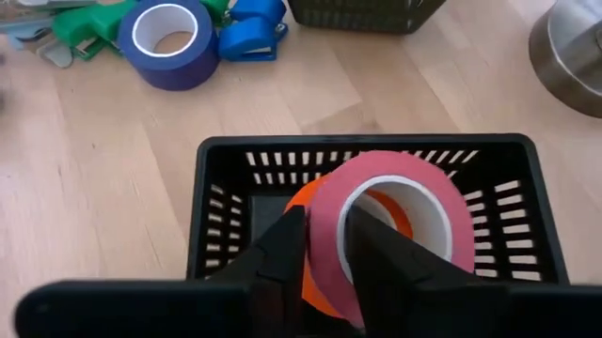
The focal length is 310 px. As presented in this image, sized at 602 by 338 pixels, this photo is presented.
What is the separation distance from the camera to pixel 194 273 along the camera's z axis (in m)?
0.121

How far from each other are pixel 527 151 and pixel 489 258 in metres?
0.066

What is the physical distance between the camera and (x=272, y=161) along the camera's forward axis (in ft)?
0.498

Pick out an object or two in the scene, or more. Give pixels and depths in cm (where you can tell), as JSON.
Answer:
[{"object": "blue roll", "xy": [169, 42], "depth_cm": 21.9}, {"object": "black basket", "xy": [216, 149], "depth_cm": 13.9}, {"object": "orange roll", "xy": [397, 213]}]

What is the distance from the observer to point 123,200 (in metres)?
0.186

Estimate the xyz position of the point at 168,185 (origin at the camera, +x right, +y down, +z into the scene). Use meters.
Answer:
(-0.081, 0.010, 0.188)

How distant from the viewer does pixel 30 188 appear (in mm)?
188

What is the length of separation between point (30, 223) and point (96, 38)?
0.426 feet

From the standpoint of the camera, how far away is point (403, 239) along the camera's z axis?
78 mm

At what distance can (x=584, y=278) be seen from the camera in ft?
0.569

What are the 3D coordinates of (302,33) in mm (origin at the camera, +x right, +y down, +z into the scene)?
(2, -99, 222)

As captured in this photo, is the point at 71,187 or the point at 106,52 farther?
the point at 106,52

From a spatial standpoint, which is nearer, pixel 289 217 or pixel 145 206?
pixel 289 217

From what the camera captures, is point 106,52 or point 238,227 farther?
point 106,52

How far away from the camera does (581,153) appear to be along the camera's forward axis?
195 millimetres

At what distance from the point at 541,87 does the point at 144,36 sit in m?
0.274

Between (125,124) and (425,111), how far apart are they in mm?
200

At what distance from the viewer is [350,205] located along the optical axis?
0.100 m
